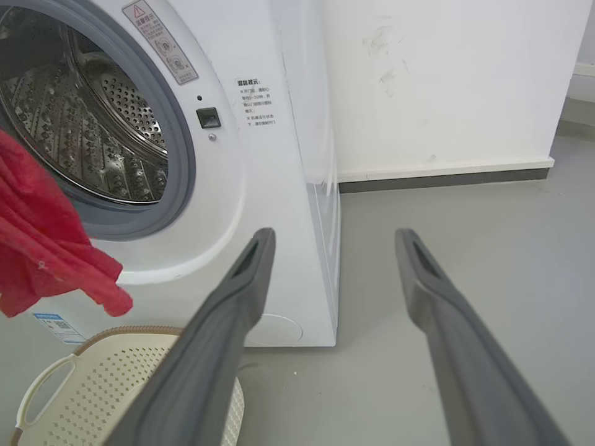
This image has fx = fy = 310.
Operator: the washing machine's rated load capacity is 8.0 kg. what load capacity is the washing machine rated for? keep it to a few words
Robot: 8.0 kg
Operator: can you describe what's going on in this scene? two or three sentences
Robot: a white front-loading washing machine stands on a plain grey floor with its drum open to view. a red cloth hangs in front of the opening, and a cream basket with holes sits on the floor below. two grey gripper fingers reach in from the bottom of the picture.
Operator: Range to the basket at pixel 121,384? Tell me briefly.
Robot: Looks like 0.621m.
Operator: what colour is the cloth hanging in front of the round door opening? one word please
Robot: red
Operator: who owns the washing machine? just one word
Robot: unknown
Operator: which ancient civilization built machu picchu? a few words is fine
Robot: the inca
